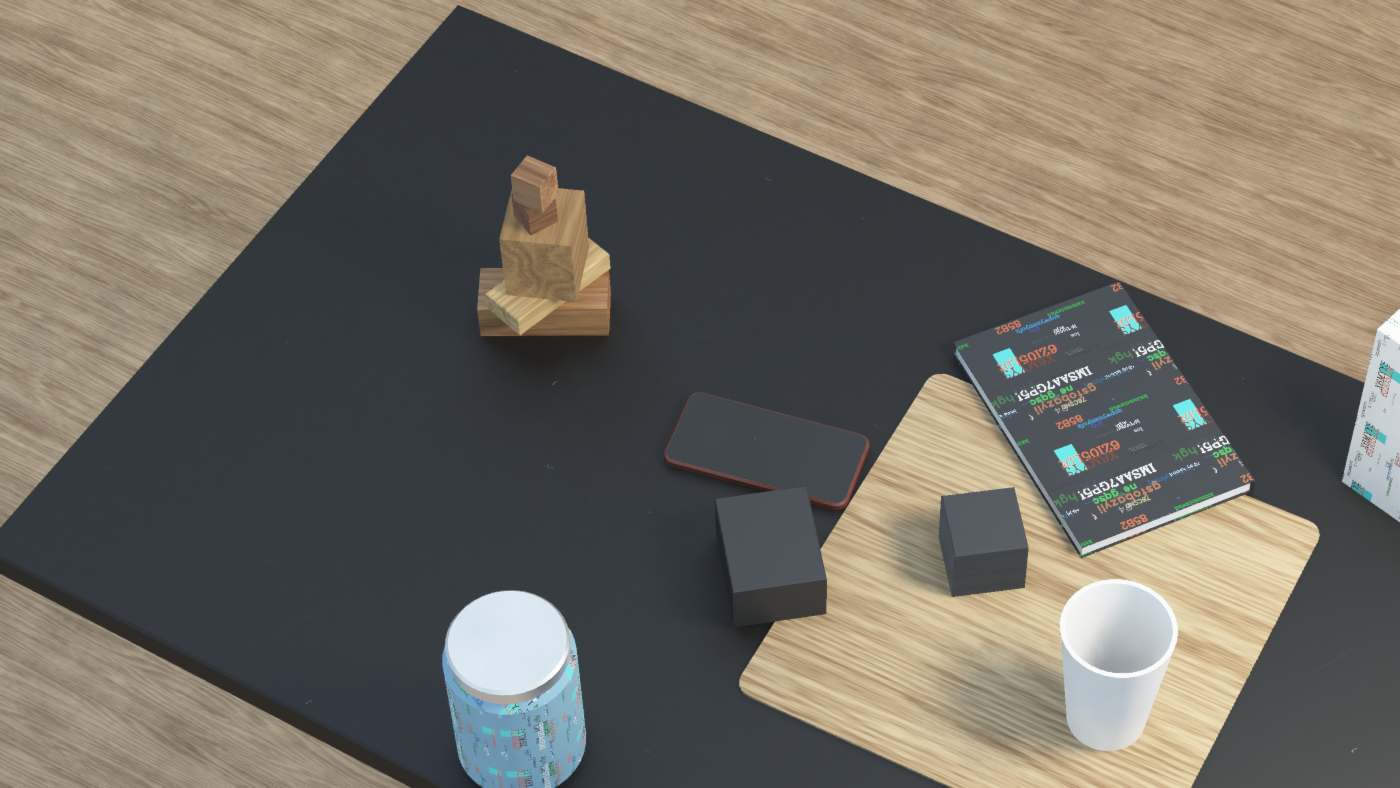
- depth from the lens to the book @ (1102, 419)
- 225 cm.
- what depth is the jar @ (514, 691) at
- 199 cm.
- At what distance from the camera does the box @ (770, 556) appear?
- 215 cm.
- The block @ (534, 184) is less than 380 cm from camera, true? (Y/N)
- Y.
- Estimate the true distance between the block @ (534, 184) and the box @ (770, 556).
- 32 cm.
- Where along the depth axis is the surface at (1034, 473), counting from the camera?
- 223 cm.
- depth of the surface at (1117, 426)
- 225 cm.
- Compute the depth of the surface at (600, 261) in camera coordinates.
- 231 cm.
